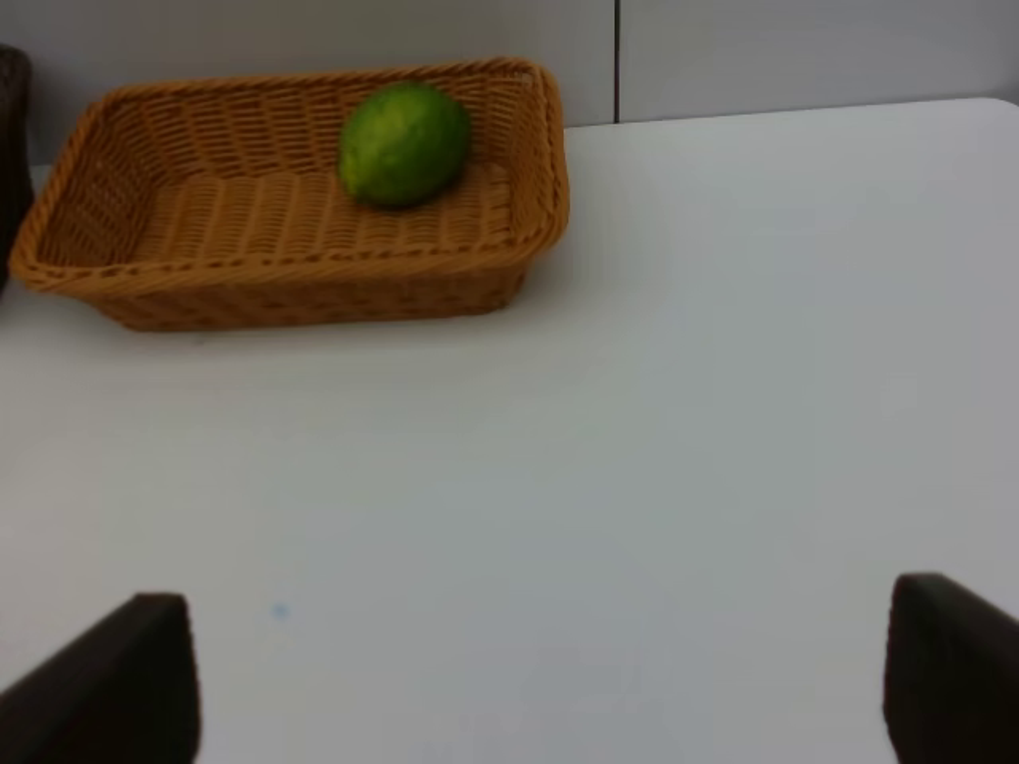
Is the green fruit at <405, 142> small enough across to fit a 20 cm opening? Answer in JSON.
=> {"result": true}
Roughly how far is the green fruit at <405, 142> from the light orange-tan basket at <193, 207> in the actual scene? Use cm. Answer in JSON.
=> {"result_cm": 15.8}
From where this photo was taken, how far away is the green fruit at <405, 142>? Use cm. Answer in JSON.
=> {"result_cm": 57.4}
